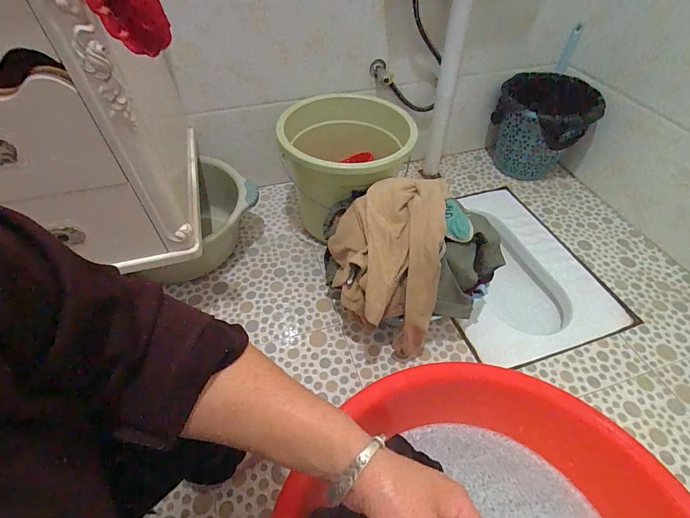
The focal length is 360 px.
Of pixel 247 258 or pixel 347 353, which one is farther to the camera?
pixel 247 258

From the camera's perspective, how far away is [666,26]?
872mm

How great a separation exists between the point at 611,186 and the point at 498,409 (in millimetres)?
849

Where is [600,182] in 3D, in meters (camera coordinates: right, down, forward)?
(0.768, -0.229, 1.082)

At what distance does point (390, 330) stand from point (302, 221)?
420 millimetres

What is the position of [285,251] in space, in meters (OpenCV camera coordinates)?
(-0.160, -0.021, 0.967)

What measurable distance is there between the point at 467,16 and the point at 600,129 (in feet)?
1.633

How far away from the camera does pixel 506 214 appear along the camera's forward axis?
105.6 cm

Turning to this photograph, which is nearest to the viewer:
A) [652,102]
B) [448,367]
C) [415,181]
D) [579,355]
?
[448,367]

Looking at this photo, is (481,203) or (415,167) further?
(415,167)

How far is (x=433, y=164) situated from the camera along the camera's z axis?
1224mm

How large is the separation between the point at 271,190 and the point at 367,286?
1.973 ft

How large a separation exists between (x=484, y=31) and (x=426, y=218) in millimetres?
680

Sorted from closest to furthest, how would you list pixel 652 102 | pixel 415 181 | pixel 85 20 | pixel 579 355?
pixel 85 20 < pixel 415 181 < pixel 579 355 < pixel 652 102

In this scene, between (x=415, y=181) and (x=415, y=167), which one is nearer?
(x=415, y=181)

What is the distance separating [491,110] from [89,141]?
1.098 metres

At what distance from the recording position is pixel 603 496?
21.48 inches

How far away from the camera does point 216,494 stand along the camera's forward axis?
60.4 cm

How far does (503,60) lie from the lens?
1.063m

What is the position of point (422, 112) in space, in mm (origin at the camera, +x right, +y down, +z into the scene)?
(236, -446, 1091)

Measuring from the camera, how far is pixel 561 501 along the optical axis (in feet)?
1.835

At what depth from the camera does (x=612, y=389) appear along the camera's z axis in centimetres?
72.5

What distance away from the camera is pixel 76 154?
1.618ft
